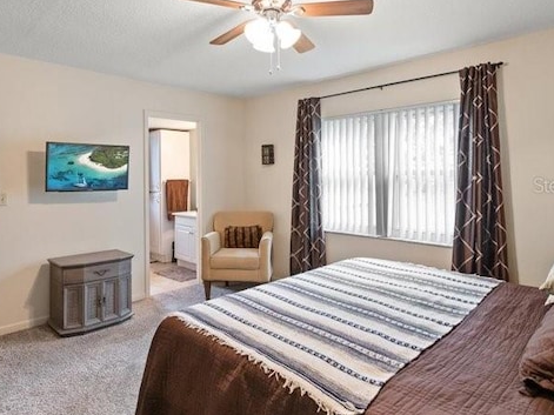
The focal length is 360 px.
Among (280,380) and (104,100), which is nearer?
(280,380)

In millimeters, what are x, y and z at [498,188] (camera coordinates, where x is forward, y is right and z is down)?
(3040, 1728, -158)

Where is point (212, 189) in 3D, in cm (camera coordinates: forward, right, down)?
(466, -85, -23)

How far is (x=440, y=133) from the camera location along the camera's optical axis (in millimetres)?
3369

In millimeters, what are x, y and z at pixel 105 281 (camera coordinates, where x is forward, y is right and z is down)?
(3284, -1591, 680)

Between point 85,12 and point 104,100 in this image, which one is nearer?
point 85,12

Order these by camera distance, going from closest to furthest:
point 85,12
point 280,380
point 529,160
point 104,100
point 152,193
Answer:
point 280,380
point 85,12
point 529,160
point 104,100
point 152,193

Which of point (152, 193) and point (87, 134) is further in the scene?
point (152, 193)

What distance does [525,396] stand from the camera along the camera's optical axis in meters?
1.27

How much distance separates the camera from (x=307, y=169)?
418 cm

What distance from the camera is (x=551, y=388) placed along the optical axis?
1.26 metres

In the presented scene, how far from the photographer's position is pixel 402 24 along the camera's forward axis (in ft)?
8.47

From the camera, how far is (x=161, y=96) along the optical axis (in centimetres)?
405

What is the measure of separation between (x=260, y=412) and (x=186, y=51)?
2.68m

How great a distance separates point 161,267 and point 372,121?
374 cm

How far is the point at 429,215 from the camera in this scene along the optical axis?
3506 millimetres

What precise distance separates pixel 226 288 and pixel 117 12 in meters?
3.28

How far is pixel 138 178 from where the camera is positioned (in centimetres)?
390

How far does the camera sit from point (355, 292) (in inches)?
90.2

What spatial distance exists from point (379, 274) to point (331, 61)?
1956mm

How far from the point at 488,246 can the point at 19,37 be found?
402 centimetres

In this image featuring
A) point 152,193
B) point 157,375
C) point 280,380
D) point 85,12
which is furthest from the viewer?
point 152,193

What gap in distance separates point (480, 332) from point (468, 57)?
2383mm
